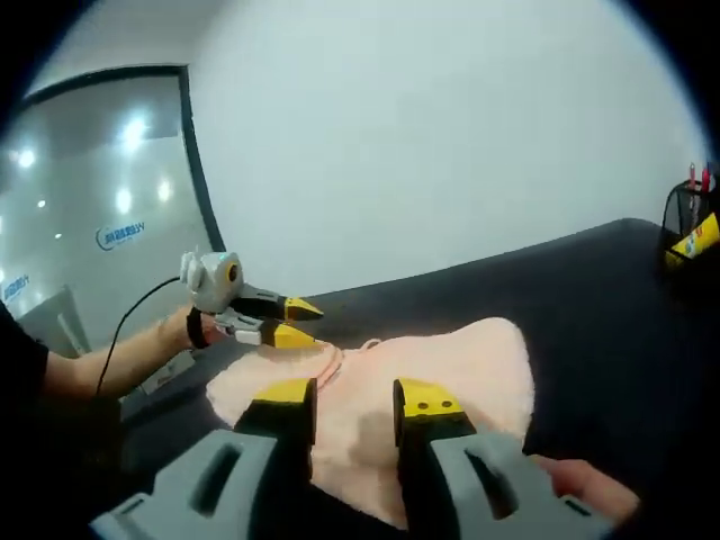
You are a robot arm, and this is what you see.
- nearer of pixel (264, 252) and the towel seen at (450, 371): The towel seen at (450, 371)
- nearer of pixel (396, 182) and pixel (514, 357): Pixel (514, 357)
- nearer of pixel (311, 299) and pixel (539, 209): Pixel (539, 209)
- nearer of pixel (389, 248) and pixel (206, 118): Pixel (389, 248)
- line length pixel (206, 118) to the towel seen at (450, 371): 127.9 centimetres
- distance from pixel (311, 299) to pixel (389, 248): 30.7 centimetres
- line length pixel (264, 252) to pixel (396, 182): 55.2 centimetres
